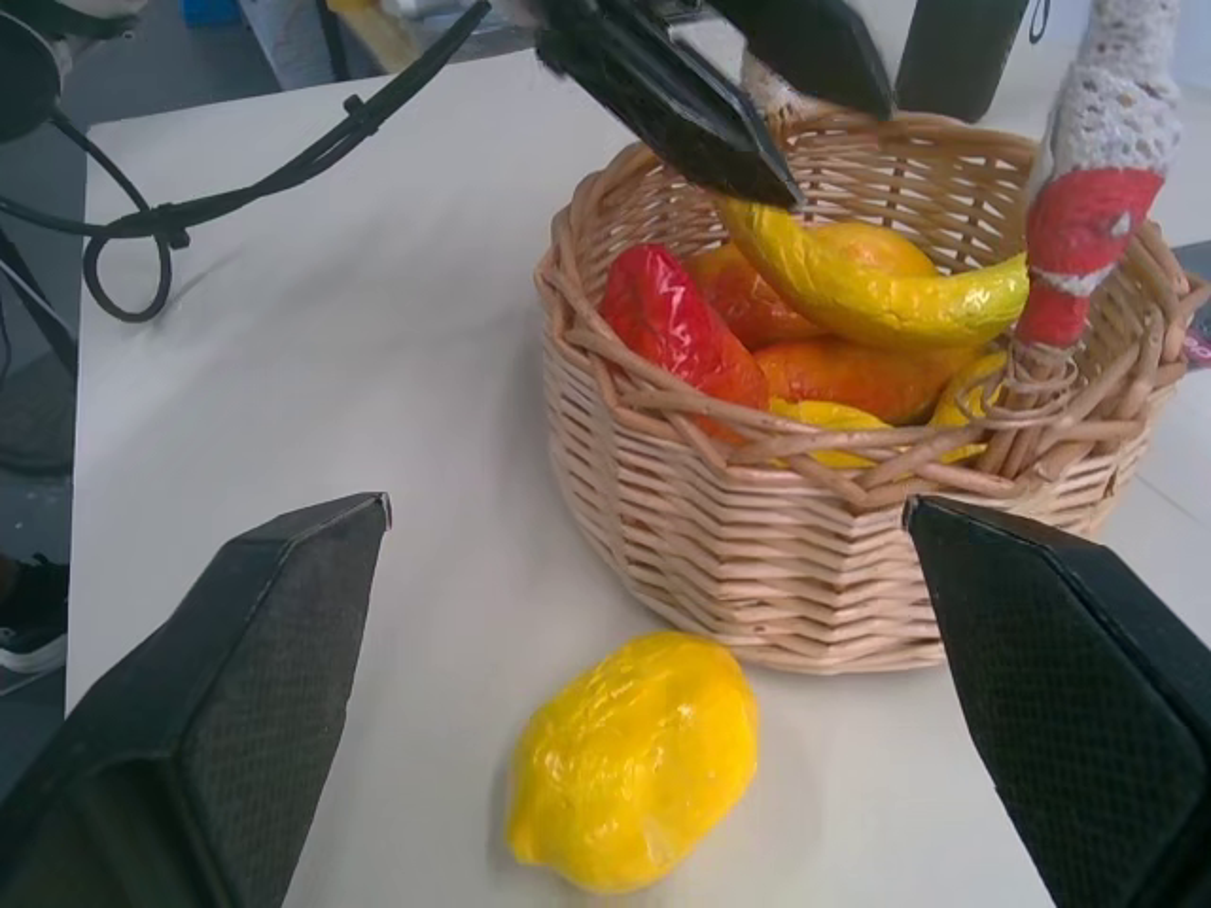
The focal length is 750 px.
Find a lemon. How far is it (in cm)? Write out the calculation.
Location: (636, 757)
Opposite edges: (524, 861), (739, 668)
Size in the image = √((739 − 524)² + (861 − 668)²) = 289 px
True size ≈ 7.1 cm
Depth = focal length × true size ÷ size in the image = 750 × 7.1 ÷ 289 = 18.4 cm
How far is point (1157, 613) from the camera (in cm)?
6.5
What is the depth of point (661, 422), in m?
0.189
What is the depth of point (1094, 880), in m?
0.064
